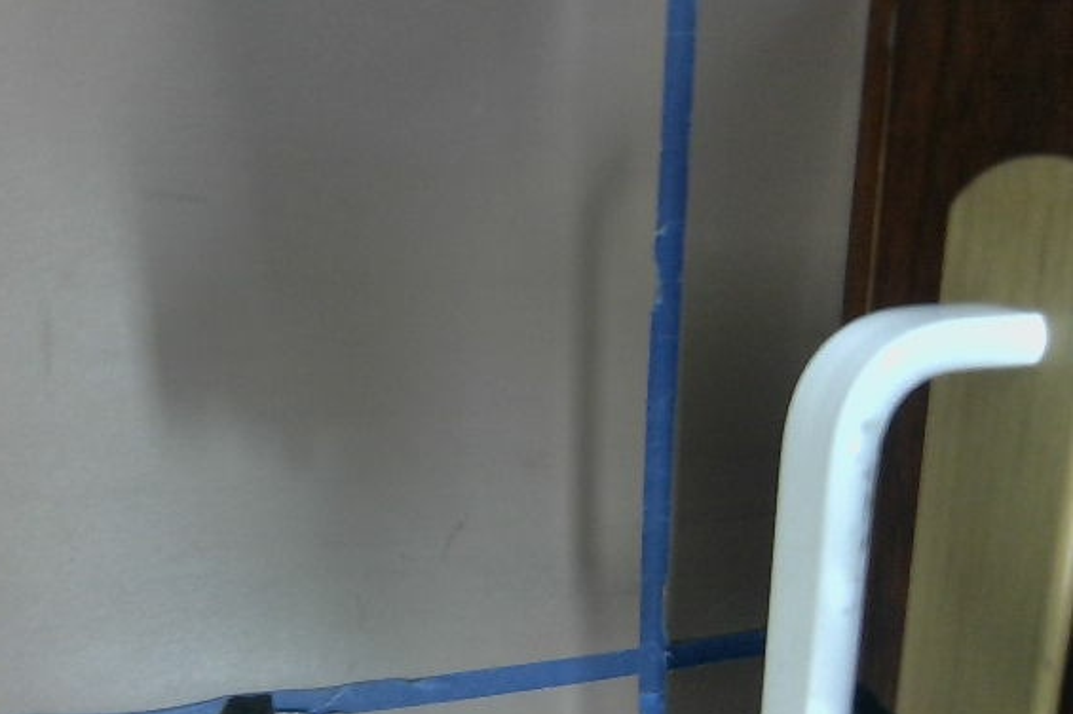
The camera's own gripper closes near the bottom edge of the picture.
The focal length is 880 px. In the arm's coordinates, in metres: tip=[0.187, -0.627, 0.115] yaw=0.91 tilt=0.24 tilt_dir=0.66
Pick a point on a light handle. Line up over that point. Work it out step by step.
Light handle: pixel (827, 563)
Spot straight below the gripper: (422, 515)
Gap right in the image: about 0.047 m
Gap up in the image: about 0.029 m, ignoring height (the point only appears below the landing spot because of the viewpoint)
Image right, in the arm's axes = (cos(yaw), sin(yaw)) = (cos(0.91), sin(0.91)) = (0.614, 0.790)
Image up, in the arm's axes = (-sin(yaw), cos(yaw)) = (-0.790, 0.614)
Move = gap right * image right + gap up * image up = 0.047 * (0.614, 0.790) + 0.029 * (-0.790, 0.614) = (0.006, 0.055) m
New position = tip + move = (0.187, -0.627) + (0.006, 0.055) = (0.193, -0.572) m
Distance to move = sqrt(0.006^2 + 0.055^2) = 0.055 m
Lined up already (within 0.02 m)? 0.055 >= 0.02, so no
